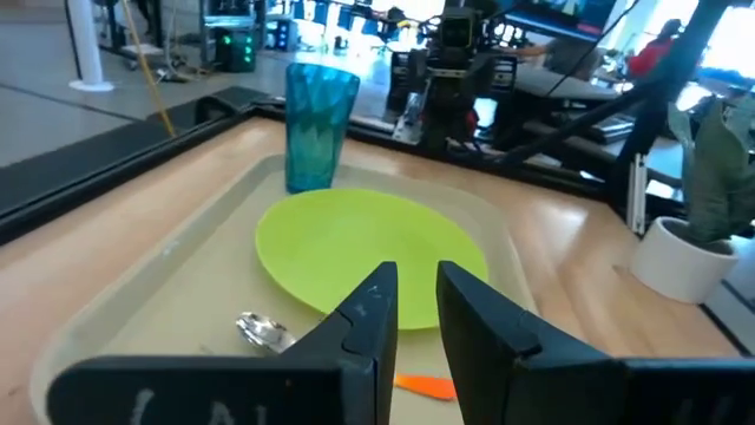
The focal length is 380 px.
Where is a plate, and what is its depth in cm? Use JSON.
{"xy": [334, 230], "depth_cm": 44.0}
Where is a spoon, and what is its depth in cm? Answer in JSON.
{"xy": [266, 334], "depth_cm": 27.5}
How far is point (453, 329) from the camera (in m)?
0.086
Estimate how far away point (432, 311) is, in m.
0.333
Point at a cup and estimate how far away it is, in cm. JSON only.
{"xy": [321, 86], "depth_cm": 43.9}
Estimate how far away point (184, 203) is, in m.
0.442
